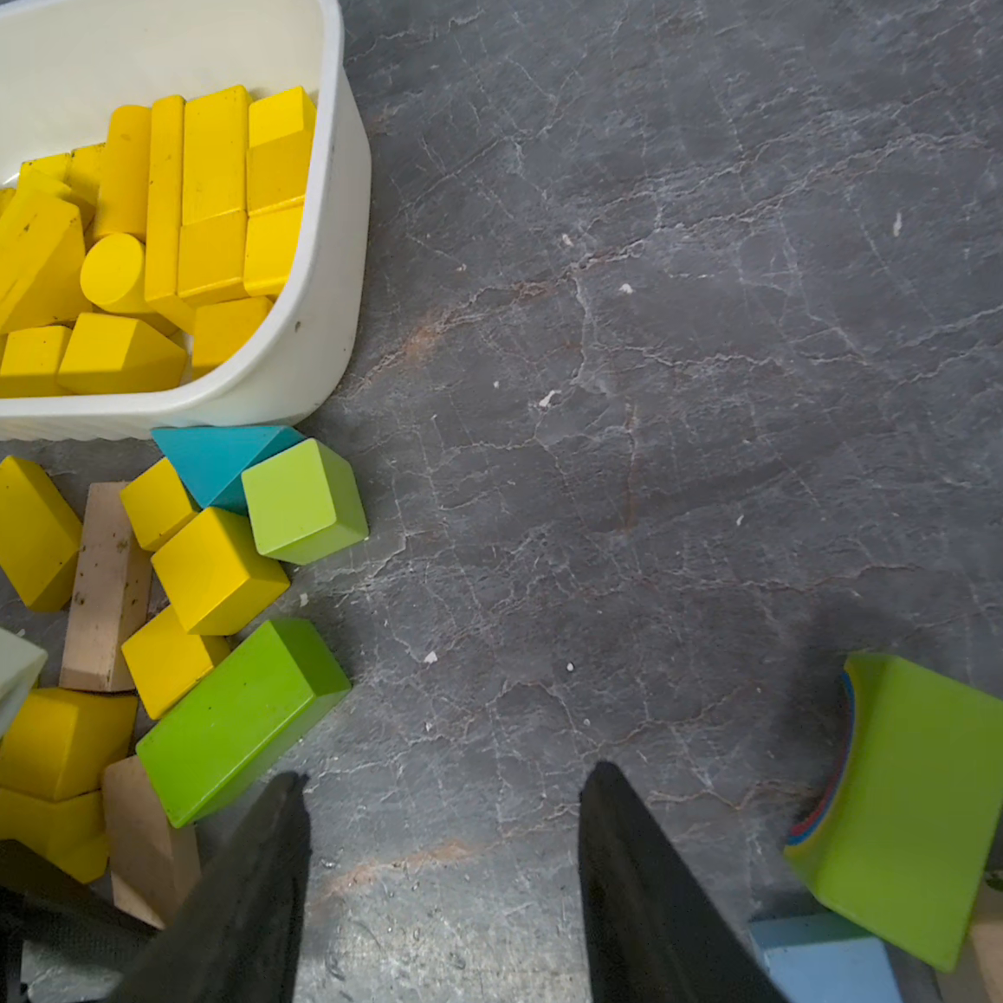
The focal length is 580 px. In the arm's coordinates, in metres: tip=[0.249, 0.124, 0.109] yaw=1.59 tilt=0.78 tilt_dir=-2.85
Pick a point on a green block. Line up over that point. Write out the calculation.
Green block: pixel (241, 715)
Going straight down, the gripper lands at: (521, 742)
Error right in the image ≈ -0.084 m
Error up in the image ≈ 0.009 m
Image right, in the arm's axes = (cos(yaw), sin(yaw)) = (cos(1.59), sin(1.59)) = (-0.019, 1.000)
Image up, in the arm's axes = (-sin(yaw), cos(yaw)) = (-1.000, -0.019)
Move = error right × image right + error up × image up = -0.084 × (-0.019, 1.000) + 0.009 × (-1.000, -0.019) = (-0.007, -0.084) m
Goal = tip + move = (0.249, 0.124) + (-0.007, -0.084) = (0.242, 0.040) m
Distance to move = √((-0.007)² + (-0.084)²) = 0.084 m
Lined up to begin with (within 0.02 m)? 0.084 ≥ 0.02, so no
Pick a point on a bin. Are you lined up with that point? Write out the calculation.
Bin: pixel (332, 343)
Going straight down, the gripper lands at: (521, 742)
Error right in the image ≈ -0.058 m
Error up in the image ≈ 0.125 m
Image right, in the arm's axes = (cos(yaw), sin(yaw)) = (cos(1.59), sin(1.59)) = (-0.019, 1.000)
Image up, in the arm's axes = (-sin(yaw), cos(yaw)) = (-1.000, -0.019)
Move = error right × image right + error up × image up = -0.058 × (-0.019, 1.000) + 0.125 × (-1.000, -0.019) = (-0.124, -0.060) m
Goal = tip + move = (0.249, 0.124) + (-0.124, -0.060) = (0.125, 0.064) m
Distance to move = √((-0.124)² + (-0.060)²) = 0.138 m
Lined up (within 0.02 m)? 0.138 ≥ 0.02, so no
